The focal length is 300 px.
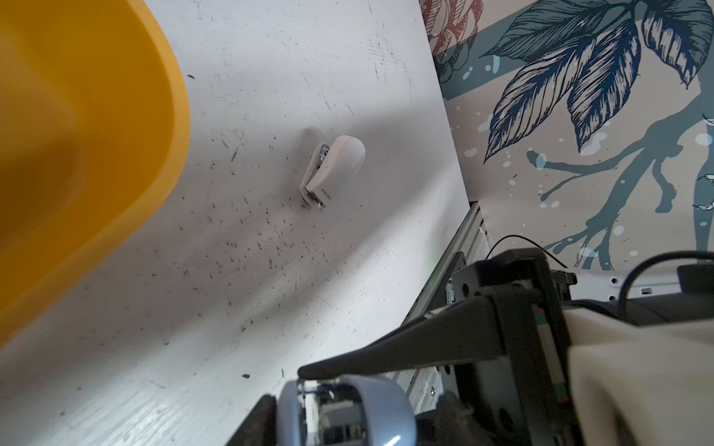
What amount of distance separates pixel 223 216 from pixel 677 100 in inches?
25.89

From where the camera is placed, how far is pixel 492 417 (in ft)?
0.386

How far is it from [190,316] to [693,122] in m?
0.700

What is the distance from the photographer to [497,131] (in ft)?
2.010

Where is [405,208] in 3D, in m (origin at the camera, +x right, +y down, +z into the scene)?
(0.061, -0.016, 0.386)

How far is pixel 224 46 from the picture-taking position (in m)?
0.204

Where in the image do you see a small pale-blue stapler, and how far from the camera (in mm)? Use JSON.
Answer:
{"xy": [347, 431], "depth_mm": 79}

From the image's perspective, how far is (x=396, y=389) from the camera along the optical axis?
0.088 m

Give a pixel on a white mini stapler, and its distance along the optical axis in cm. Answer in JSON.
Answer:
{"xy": [335, 169], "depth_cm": 22.9}

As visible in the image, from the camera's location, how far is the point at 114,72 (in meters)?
0.112

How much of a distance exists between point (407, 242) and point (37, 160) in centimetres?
32.0

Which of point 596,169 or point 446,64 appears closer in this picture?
point 596,169

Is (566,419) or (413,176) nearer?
(566,419)

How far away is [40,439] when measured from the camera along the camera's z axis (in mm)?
109

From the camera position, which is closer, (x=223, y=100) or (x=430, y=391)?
(x=223, y=100)

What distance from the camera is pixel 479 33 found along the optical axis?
1.882 ft

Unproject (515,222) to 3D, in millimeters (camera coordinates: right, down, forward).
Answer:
(345, 0, 656)

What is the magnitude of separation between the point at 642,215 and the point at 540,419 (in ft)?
2.064

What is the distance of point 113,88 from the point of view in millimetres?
115
